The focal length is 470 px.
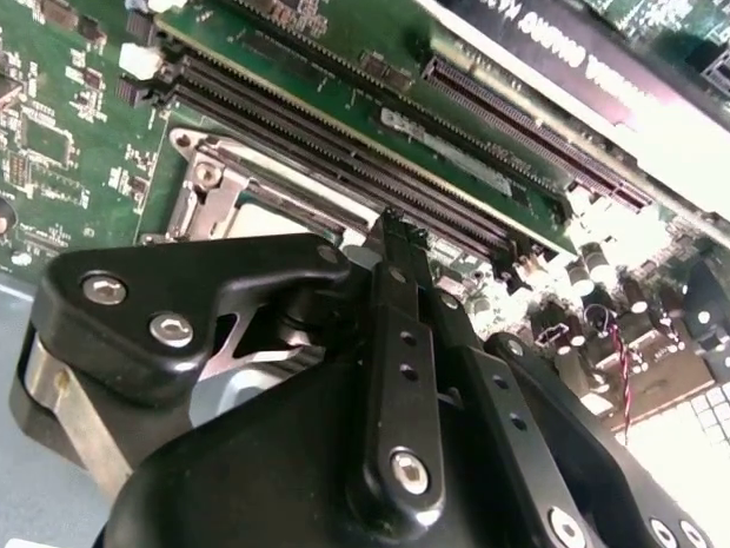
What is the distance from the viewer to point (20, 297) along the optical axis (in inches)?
8.68

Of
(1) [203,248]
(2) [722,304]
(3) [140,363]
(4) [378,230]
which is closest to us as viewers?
(3) [140,363]

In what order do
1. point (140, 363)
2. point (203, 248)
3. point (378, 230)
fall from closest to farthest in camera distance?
point (140, 363), point (203, 248), point (378, 230)

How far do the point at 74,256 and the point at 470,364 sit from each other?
0.073 m

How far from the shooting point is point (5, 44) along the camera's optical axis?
146 millimetres

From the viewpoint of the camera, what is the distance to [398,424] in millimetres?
69

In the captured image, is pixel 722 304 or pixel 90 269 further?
pixel 722 304

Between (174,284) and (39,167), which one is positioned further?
(39,167)

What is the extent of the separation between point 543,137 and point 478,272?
67mm

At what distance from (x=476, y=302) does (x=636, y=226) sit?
0.068 metres

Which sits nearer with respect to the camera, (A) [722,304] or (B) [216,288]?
(B) [216,288]

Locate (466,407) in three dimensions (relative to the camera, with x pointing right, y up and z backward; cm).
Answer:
(1.9, -2.5, -8.8)

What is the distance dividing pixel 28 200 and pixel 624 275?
246 mm

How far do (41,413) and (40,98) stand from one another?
0.130 meters

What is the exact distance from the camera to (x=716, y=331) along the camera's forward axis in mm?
175

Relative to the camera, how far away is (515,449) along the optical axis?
7.3cm

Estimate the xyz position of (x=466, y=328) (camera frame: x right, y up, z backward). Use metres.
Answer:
(0.025, -0.013, -0.114)

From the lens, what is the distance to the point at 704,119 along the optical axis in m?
0.076

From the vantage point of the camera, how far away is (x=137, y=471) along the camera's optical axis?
0.056 metres

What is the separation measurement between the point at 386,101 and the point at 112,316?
0.104 metres

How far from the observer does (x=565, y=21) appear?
0.068m

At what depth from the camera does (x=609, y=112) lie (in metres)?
0.076

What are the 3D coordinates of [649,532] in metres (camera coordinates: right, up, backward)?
(0.044, -0.040, -0.073)
